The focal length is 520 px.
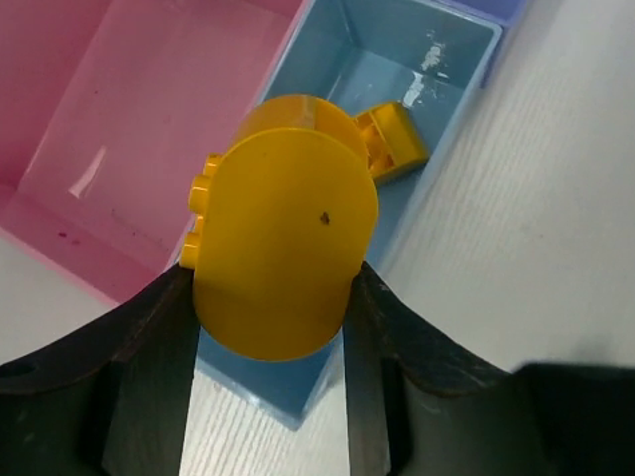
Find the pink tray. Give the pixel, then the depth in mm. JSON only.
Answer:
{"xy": [119, 112], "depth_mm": 291}

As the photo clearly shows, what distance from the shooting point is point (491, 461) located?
47 mm

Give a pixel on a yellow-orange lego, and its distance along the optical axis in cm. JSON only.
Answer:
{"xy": [281, 226], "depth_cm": 12.1}

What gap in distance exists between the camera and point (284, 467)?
0.263m

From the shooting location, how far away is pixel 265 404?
192mm

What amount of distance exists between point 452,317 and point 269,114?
6.42 inches

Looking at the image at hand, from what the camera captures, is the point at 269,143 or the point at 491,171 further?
the point at 491,171

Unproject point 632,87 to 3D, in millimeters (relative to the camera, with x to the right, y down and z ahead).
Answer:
(148, -71, 249)

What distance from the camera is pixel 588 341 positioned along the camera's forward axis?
0.244m

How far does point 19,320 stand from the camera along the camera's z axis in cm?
29.5

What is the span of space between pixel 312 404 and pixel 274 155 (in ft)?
0.363

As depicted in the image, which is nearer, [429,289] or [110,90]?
[429,289]

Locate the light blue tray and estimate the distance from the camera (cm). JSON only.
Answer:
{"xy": [452, 46], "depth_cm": 21.9}

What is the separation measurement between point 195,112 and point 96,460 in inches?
9.38

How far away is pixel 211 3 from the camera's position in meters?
0.286

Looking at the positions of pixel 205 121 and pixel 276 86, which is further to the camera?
pixel 205 121

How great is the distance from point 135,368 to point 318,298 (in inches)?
2.11

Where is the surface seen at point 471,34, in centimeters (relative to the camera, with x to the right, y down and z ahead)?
(5.9, -7.9, 20.2)

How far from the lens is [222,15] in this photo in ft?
0.934

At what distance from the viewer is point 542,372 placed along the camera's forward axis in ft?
0.124
